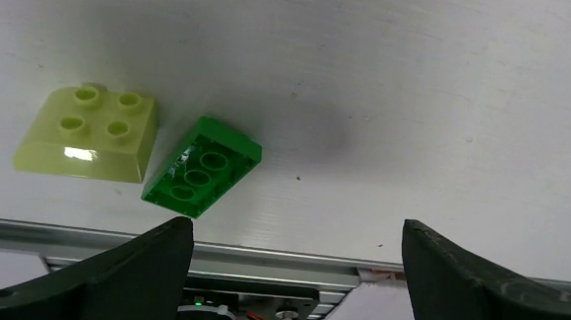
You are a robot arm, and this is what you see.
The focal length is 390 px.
Assuming the lens faces south, is the pale yellow-green lego at [91, 132] east or west of the green lego at [214, 155]?
(a) west (b) east
b

If the arm picks up objects in order from the left of the image to the right, which does it grab first, the green lego at [214, 155] or the pale yellow-green lego at [91, 132]?
(a) the pale yellow-green lego (b) the green lego
a

